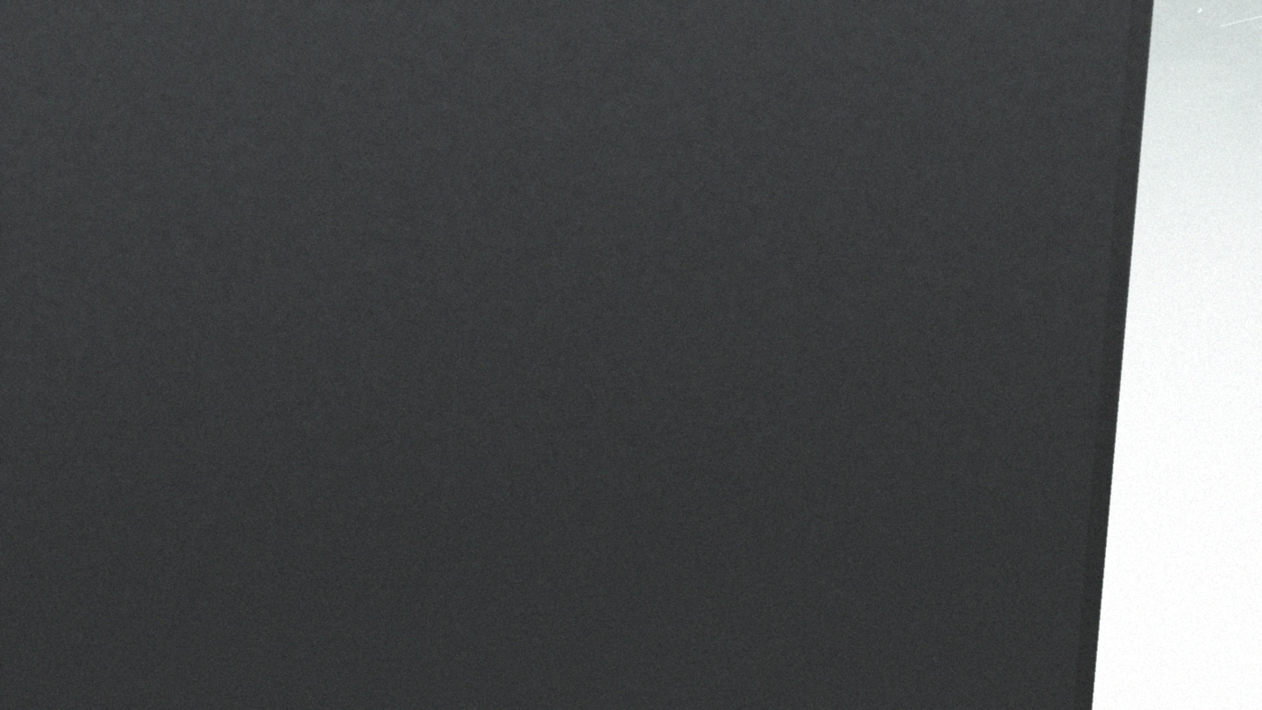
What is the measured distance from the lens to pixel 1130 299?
1.083 metres

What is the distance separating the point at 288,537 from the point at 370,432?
0.019 meters

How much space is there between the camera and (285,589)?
0.382 metres

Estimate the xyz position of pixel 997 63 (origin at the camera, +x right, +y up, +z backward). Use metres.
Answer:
(0.039, 0.031, -0.337)

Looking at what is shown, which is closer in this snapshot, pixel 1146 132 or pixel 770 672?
pixel 770 672

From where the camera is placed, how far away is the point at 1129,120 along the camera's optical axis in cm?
35.0

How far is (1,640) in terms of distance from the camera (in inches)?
15.26

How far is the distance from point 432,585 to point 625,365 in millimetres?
40

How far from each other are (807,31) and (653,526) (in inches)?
2.70

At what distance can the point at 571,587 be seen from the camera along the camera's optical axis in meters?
0.380

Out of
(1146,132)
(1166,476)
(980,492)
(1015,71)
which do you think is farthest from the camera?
(1146,132)

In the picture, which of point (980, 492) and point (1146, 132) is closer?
point (980, 492)

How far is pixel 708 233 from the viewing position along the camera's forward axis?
0.351 m

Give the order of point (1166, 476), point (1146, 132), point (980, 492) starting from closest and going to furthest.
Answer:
point (980, 492)
point (1166, 476)
point (1146, 132)

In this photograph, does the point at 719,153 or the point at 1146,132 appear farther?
the point at 1146,132

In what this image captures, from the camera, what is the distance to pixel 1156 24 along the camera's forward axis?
49.09 inches

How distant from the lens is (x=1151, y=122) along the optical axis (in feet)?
3.883

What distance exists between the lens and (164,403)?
0.367 meters

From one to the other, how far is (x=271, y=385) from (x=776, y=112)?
6.9cm

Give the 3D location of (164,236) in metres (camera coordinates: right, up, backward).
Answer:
(-0.052, 0.013, -0.354)

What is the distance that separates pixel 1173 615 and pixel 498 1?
2.103 feet

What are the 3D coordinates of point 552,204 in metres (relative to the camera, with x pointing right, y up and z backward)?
(-0.009, 0.017, -0.349)
